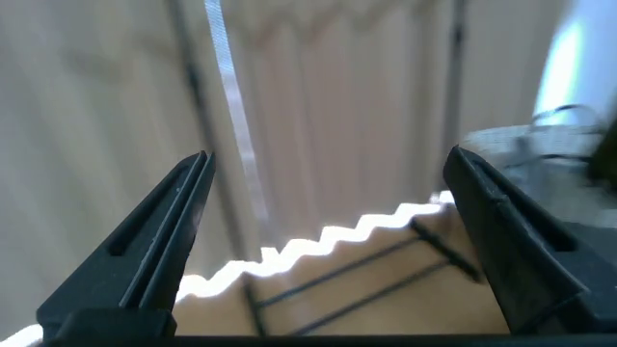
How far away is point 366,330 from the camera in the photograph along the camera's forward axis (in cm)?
98.2

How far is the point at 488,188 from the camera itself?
6.24 inches

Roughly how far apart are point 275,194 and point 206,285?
1.488ft

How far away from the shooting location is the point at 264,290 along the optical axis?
1174 mm

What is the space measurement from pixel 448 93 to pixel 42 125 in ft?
4.435

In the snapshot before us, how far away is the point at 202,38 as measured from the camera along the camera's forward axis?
2.977ft

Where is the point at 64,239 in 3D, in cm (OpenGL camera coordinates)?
(-80.6, -22.2, -104.4)

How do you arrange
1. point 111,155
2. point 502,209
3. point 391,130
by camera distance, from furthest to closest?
point 391,130, point 111,155, point 502,209

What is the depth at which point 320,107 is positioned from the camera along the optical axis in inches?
42.97

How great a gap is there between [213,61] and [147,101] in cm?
23.0

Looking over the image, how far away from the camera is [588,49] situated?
50.31 inches

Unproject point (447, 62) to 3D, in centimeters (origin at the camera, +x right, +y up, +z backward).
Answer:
(52.8, 41.1, -115.1)

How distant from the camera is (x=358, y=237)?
4.464ft

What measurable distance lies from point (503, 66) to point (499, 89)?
8.9cm

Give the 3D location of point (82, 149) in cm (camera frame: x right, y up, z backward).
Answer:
(-66.7, 7.1, -93.7)

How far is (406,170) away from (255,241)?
2.218ft

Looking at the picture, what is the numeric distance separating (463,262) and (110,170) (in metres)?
1.269

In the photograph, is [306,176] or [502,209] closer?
[502,209]

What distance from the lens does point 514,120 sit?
133.3 cm

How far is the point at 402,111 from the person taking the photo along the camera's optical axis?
1186 millimetres

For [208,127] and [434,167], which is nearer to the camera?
[208,127]

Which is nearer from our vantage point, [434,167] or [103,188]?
[103,188]

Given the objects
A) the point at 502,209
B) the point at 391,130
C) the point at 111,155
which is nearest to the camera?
the point at 502,209
